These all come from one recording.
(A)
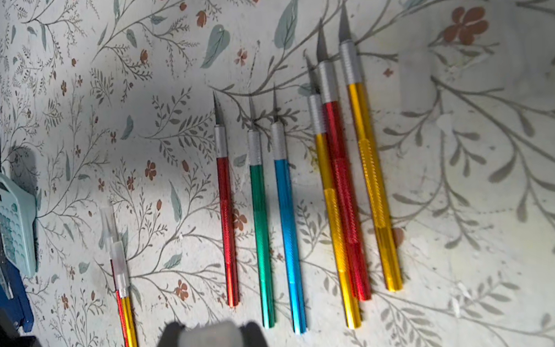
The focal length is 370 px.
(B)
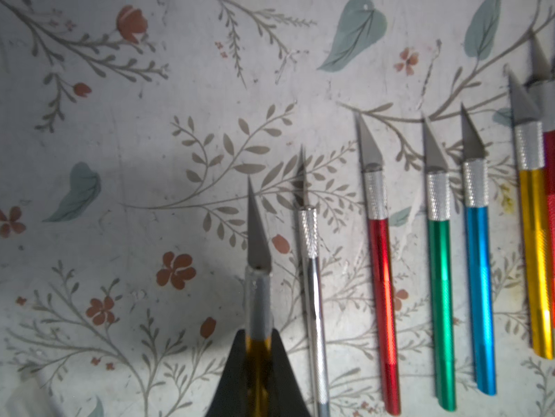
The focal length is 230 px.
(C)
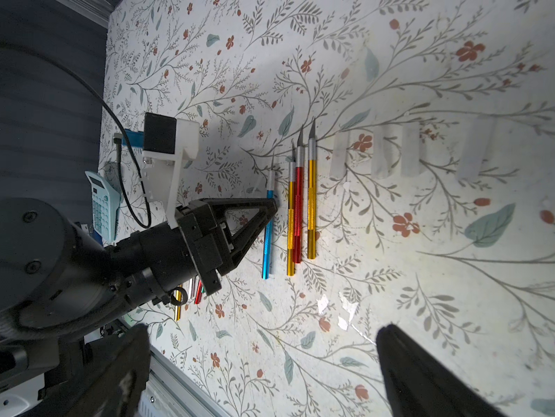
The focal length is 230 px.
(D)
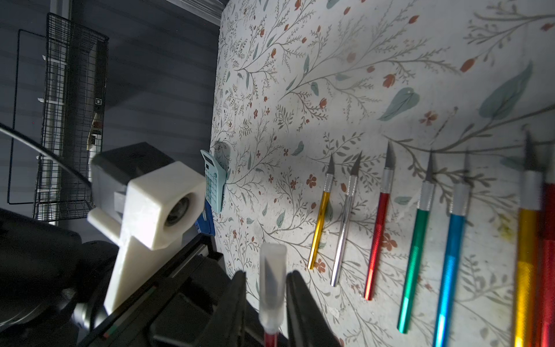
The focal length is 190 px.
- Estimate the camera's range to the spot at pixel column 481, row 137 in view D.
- roughly 12.9cm
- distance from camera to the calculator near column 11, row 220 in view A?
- roughly 48.6cm
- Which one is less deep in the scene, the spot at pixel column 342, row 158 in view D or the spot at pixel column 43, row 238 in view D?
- the spot at pixel column 43, row 238 in view D
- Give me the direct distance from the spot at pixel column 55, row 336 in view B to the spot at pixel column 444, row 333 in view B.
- roughly 17.8cm
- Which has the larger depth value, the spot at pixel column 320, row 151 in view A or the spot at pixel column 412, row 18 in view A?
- the spot at pixel column 320, row 151 in view A
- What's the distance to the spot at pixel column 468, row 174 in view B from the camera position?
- roughly 11.5cm
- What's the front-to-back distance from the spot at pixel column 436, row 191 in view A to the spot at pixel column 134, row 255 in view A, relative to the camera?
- roughly 15.5cm
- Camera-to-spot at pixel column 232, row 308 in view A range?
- roughly 26.4cm
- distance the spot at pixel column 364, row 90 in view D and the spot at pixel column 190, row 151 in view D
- roughly 57.3cm
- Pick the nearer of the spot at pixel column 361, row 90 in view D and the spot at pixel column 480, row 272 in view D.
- the spot at pixel column 480, row 272 in view D
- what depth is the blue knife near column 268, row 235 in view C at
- roughly 26.6cm
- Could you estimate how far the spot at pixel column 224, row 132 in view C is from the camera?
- roughly 32.5cm
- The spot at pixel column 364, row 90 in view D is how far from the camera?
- roughly 19.9cm
